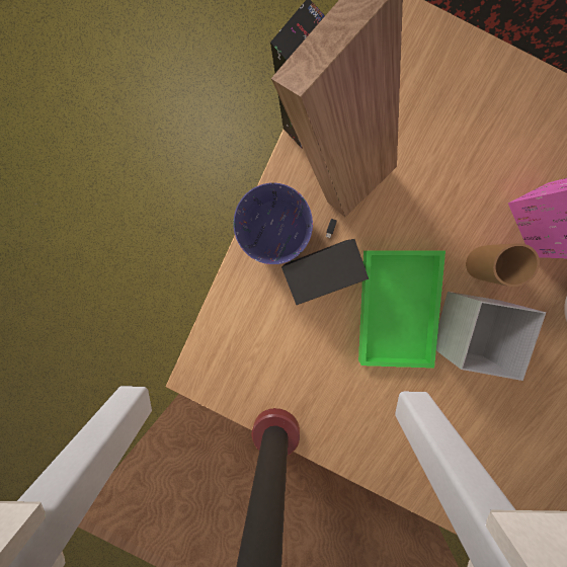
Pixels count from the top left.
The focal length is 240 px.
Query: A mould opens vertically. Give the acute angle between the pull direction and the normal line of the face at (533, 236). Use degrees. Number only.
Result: 90
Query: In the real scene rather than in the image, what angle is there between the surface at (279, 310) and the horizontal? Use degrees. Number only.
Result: 0
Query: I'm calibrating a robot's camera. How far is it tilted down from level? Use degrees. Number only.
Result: 81
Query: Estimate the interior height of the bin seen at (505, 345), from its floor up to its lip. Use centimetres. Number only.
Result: 8
